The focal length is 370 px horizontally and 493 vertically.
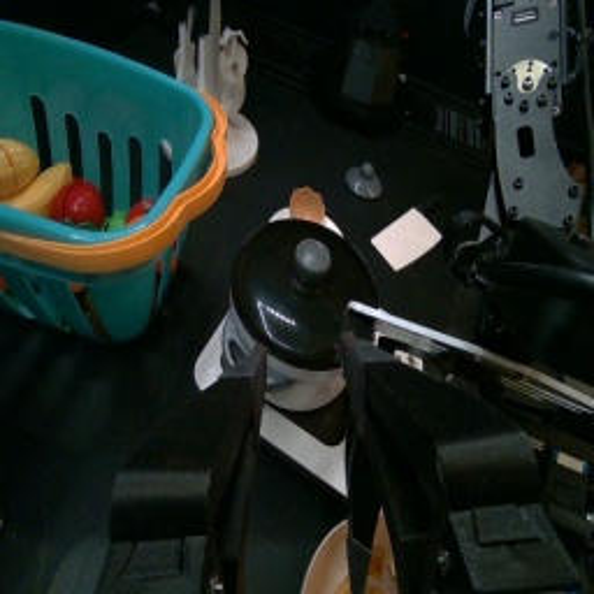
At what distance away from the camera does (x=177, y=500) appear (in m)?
0.069

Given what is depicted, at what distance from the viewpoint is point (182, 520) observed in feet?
0.226

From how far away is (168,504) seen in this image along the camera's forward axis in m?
0.069

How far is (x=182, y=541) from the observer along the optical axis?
6.9cm

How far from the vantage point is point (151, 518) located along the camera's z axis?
0.069 meters

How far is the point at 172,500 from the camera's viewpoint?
2.73 inches

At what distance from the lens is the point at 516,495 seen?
72 millimetres

